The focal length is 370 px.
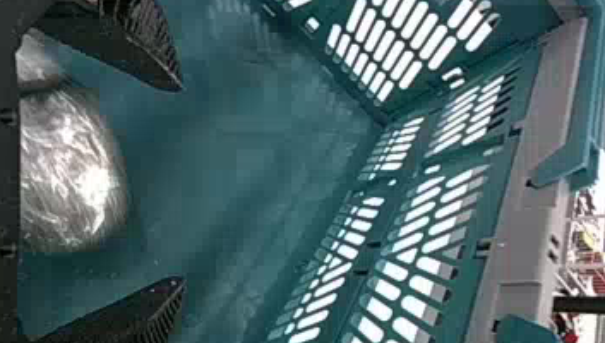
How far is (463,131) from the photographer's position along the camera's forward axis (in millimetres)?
286

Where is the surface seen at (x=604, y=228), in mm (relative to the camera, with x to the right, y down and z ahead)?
(2136, 405, 2445)

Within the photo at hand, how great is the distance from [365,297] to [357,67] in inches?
10.99

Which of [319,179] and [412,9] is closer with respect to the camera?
[412,9]

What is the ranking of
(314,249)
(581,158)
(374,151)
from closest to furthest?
(581,158) < (314,249) < (374,151)

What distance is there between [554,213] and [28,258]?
1.047 feet

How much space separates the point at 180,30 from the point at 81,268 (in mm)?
223

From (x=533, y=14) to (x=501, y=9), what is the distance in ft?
0.08

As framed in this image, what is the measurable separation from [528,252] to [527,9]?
217 millimetres

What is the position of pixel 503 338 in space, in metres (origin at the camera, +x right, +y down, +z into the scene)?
(0.083, 0.069, 0.144)

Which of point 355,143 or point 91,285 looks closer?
point 91,285

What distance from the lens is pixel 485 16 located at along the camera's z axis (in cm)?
30.5

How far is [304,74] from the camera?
0.42m

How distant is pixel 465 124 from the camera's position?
0.29m

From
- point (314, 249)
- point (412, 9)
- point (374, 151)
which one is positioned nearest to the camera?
point (412, 9)

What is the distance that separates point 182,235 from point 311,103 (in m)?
0.20

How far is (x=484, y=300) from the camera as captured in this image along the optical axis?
16.2 cm

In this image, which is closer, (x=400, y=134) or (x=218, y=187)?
(x=218, y=187)

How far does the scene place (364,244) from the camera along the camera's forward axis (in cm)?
28.6

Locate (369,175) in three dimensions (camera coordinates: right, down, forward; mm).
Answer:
(71, 5, 389)

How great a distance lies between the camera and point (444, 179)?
0.862ft

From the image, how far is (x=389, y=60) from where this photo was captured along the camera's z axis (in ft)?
1.42

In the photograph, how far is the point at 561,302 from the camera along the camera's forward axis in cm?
128.9
